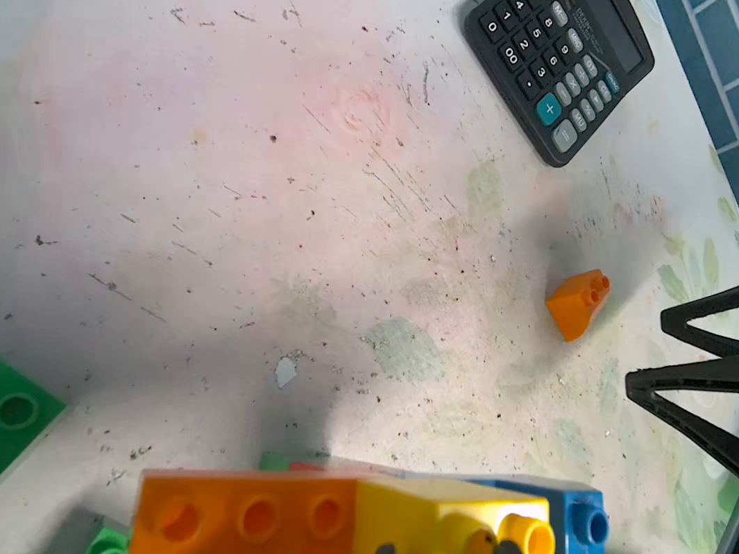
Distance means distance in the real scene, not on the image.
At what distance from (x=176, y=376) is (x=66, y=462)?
0.041 meters

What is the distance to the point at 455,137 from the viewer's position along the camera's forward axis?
0.292m

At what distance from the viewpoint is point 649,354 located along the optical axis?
0.341 meters

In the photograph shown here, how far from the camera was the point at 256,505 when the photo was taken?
10.6cm

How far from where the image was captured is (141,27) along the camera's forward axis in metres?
0.223

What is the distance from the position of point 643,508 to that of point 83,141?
383mm

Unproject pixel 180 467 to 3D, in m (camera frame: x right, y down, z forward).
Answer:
(-0.071, 0.069, 0.194)

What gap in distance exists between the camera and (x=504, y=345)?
0.905 ft

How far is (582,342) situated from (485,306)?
0.090 meters

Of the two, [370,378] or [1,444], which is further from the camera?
[370,378]

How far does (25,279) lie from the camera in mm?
187

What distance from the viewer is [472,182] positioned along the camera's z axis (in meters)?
0.291

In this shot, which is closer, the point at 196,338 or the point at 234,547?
the point at 234,547

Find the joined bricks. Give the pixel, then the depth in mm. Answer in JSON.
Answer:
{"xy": [343, 524], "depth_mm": 110}

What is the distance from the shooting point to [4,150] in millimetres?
192

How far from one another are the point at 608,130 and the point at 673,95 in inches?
5.77

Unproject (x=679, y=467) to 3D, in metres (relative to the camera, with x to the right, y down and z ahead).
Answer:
(0.248, 0.143, 0.333)

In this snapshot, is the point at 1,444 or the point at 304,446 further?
the point at 304,446
